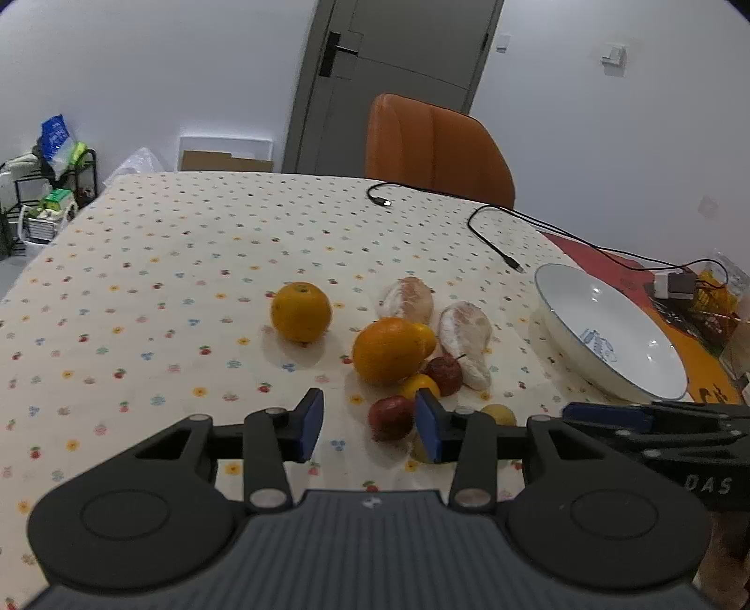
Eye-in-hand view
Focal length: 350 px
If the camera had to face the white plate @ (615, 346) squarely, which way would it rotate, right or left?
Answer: Right
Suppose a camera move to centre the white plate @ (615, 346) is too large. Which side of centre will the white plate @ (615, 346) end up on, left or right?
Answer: Left
